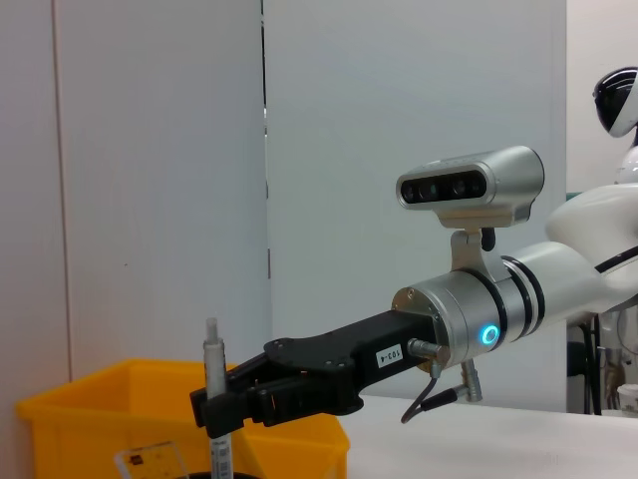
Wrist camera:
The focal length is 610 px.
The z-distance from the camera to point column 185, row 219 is 67.5 centimetres.
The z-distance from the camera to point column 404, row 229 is 82.7 centimetres.
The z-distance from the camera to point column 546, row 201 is 77.6 centimetres.
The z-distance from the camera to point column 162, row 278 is 63.3 centimetres.
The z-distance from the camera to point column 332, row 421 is 51.6 centimetres.
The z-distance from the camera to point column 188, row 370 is 54.9 centimetres.
